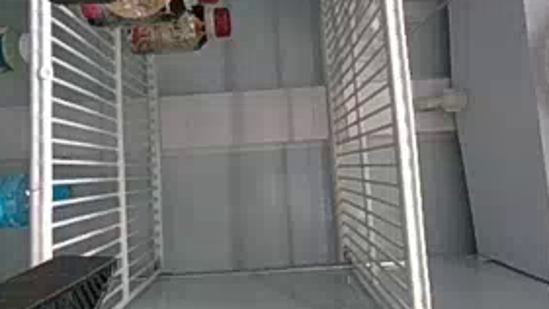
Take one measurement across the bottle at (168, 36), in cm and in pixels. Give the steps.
Real size ≈ 12.7 cm
Endpoints: (131, 47), (228, 19)
Size in pixels = √((228 − 131)² + (47 − 19)²) = 101 px
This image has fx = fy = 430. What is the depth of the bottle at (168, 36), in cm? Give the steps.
Depth = focal length × real size / size in pixels = 430 × 12.7 / 101 = 54.1 cm
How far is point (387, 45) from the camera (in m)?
0.331
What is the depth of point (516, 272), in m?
0.529
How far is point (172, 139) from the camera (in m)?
0.661
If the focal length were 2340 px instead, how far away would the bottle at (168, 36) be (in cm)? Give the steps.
Depth = focal length × real size / size in pixels = 2340 × 12.7 / 101 = 294.2 cm
